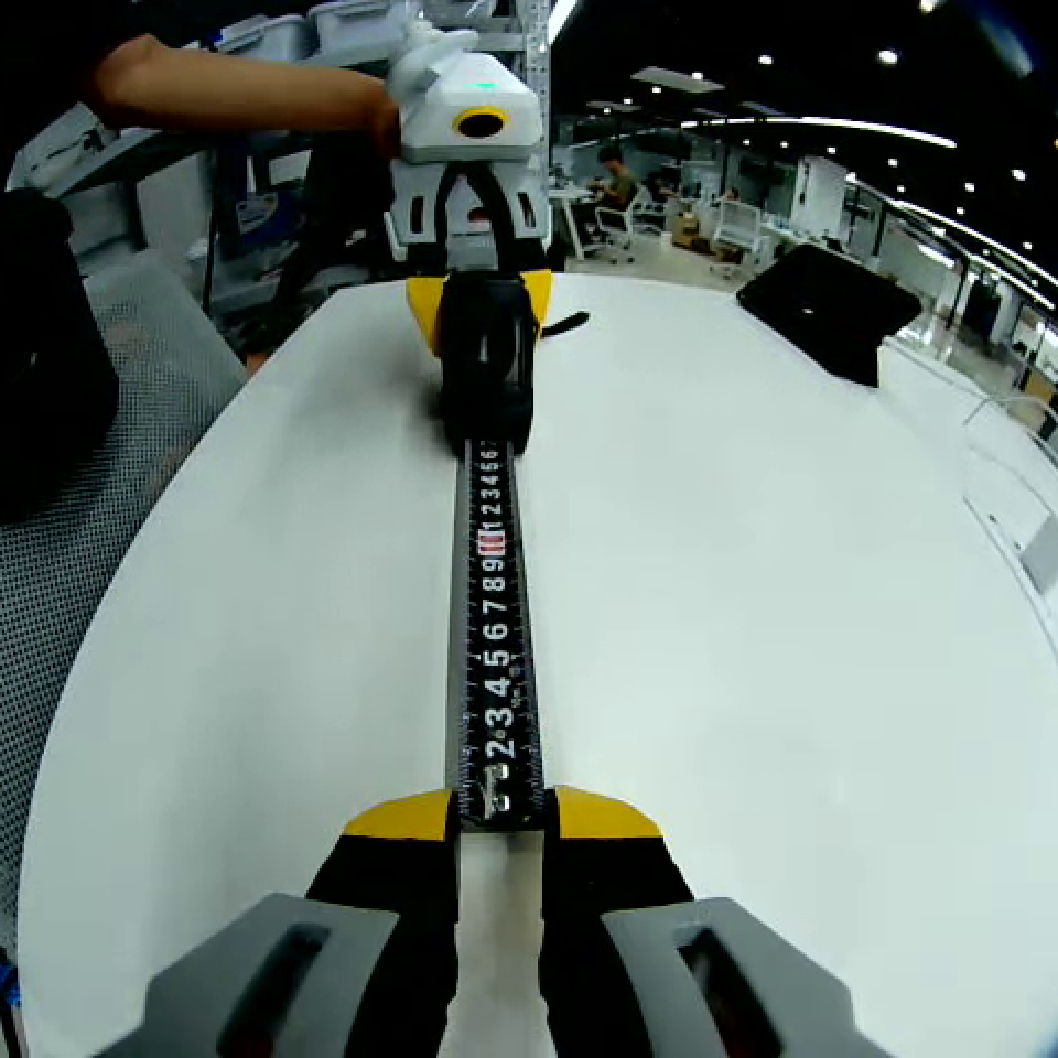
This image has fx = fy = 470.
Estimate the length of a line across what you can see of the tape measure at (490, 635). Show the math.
True span ≈ 2.3 cm
Opposite edges: (456, 636), (529, 635)
Span in pixels = √((529 - 456)² + (636 - 635)²) = 73 px
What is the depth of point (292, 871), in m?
0.107
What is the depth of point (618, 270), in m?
3.002
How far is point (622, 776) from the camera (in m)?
0.131
